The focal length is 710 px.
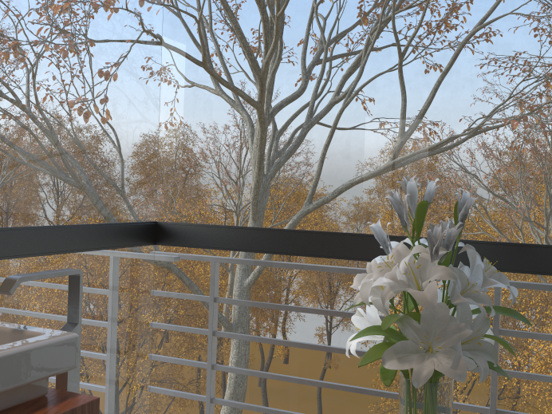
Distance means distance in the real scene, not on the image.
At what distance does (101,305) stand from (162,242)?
32.7 metres

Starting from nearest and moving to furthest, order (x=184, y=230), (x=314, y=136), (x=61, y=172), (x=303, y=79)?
(x=184, y=230)
(x=314, y=136)
(x=61, y=172)
(x=303, y=79)

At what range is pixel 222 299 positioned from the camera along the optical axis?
7.17m

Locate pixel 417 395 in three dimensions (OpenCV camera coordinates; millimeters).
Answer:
(363, 484, 1849)

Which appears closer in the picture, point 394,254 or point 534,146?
point 394,254

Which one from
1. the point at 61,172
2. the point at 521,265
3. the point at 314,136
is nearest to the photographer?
the point at 521,265

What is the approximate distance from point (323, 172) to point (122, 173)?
10611 mm

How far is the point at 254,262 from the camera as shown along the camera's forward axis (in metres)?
7.29

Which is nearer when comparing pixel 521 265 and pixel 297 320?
pixel 521 265

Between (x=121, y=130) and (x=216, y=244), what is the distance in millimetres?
2682

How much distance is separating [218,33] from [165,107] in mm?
696

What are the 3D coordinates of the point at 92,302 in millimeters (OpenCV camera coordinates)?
(-9495, 4943, 36168)

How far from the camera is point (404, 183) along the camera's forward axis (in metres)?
1.91

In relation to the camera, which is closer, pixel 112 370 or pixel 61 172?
pixel 112 370

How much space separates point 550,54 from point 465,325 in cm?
287

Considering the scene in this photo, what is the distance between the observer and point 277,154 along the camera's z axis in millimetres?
17810

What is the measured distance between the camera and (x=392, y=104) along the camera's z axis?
454 cm

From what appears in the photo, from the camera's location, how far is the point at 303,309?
6.75m

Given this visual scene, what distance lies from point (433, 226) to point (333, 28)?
578 inches

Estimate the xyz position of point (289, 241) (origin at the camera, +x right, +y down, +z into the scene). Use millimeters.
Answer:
(49, 123, 2544)

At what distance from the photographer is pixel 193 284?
15211mm

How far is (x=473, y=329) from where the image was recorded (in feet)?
6.03

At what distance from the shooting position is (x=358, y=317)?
1951 millimetres
